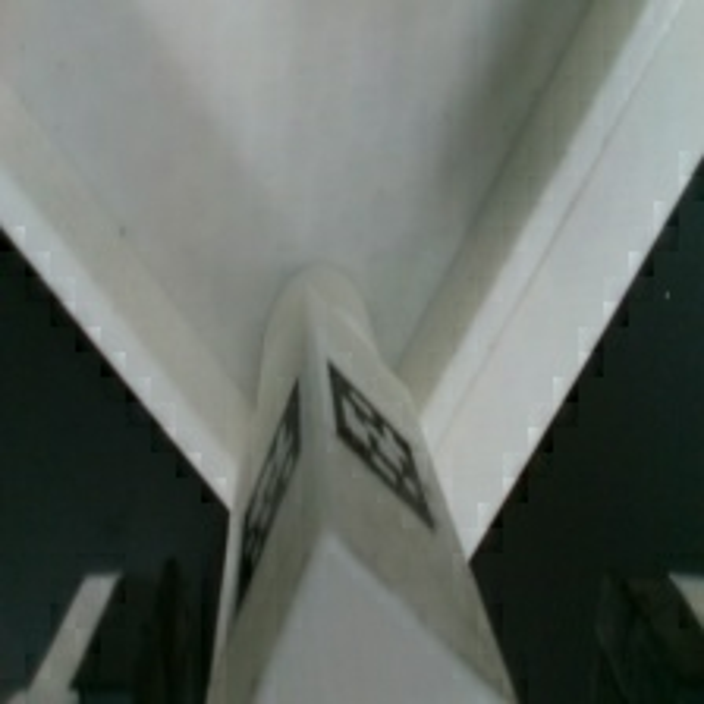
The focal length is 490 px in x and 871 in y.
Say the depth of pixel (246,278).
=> Approximately 14.3 cm.
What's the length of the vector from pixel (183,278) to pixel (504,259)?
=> The distance is about 8.7 cm.
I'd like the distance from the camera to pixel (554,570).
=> Close to 17.4 cm.
